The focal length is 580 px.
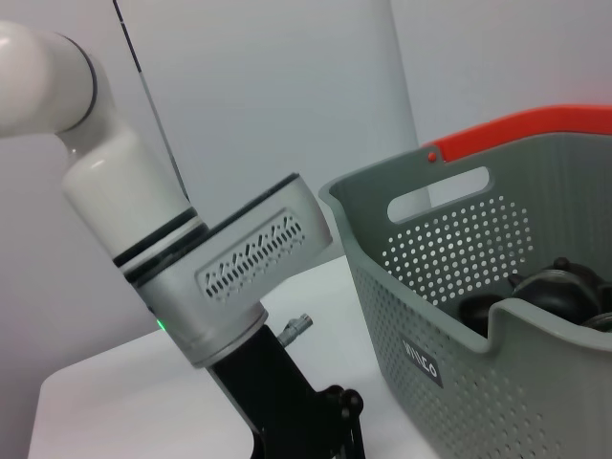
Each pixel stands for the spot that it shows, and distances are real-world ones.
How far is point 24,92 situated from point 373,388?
1.252 feet

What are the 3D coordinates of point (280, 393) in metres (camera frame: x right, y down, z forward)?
(-0.019, 0.099, 0.356)

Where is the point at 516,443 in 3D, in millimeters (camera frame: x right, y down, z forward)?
(106, 109, 303)

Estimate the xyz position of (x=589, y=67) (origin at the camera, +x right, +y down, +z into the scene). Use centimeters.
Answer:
(25.2, -15.0, 53.0)

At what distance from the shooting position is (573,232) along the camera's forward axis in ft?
1.85

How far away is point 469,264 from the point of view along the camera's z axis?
1.907 feet

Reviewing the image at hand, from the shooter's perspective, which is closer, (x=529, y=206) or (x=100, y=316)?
(x=529, y=206)

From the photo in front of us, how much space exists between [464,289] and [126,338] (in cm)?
47.0

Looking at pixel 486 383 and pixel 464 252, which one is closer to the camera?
pixel 486 383

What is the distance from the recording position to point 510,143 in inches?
21.89

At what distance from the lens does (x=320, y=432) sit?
1.210 ft

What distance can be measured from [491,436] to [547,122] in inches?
13.07

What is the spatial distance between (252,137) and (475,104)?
29.9 centimetres

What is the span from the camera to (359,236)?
21.05 inches

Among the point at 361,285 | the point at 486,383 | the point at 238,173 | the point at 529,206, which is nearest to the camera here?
the point at 486,383

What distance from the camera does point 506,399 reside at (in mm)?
295

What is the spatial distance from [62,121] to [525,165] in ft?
1.37

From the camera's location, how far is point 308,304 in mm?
730

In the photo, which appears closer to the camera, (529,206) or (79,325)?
(529,206)

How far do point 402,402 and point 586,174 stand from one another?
0.27 metres

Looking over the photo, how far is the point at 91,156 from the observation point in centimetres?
33.6

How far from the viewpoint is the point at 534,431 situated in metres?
0.28

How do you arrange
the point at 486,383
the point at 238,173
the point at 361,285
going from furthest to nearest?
the point at 238,173
the point at 361,285
the point at 486,383
